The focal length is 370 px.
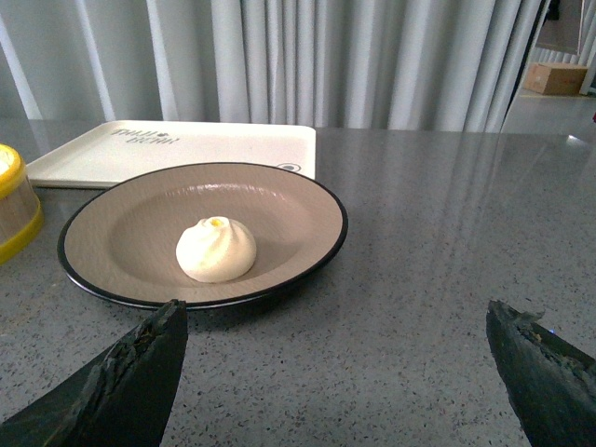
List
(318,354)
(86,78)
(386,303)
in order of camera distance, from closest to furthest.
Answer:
(318,354)
(386,303)
(86,78)

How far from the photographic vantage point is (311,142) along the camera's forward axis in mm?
593

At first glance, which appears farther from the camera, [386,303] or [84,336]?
[386,303]

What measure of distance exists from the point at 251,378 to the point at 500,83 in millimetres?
701

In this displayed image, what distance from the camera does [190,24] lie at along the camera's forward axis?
0.65 metres

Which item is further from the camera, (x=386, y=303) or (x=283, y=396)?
(x=386, y=303)

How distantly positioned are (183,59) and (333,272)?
1.812ft

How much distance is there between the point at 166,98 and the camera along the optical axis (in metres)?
0.70

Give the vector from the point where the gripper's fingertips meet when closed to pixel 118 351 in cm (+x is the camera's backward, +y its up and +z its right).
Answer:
(2.5, -0.3, -4.5)

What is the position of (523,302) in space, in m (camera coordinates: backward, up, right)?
(-0.293, -0.059, 0.180)

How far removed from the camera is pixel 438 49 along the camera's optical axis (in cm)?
67.5

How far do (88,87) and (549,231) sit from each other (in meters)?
0.81

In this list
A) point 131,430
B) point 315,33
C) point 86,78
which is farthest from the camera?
point 86,78

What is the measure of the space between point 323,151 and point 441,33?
0.32 meters

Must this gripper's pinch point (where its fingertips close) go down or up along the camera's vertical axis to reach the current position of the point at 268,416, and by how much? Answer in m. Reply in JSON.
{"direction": "down", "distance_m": 0.082}

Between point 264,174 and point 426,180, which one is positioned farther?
point 426,180

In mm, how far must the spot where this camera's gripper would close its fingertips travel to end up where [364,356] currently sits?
159

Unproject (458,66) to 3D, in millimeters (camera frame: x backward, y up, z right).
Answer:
(-677, 297, 294)

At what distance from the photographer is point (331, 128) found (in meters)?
0.71

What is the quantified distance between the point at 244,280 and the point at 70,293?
5.70 inches

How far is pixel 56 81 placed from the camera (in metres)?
0.70

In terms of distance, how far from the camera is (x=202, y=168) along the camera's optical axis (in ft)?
1.25

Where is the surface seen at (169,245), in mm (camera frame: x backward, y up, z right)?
(-314, -15, -109)

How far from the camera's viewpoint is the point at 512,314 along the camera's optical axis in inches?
3.56

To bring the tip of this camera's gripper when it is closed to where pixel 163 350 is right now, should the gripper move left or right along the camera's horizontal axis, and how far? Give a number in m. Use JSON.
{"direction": "left", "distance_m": 0.039}

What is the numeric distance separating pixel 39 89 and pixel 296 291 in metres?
0.69

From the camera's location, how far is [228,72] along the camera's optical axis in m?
0.67
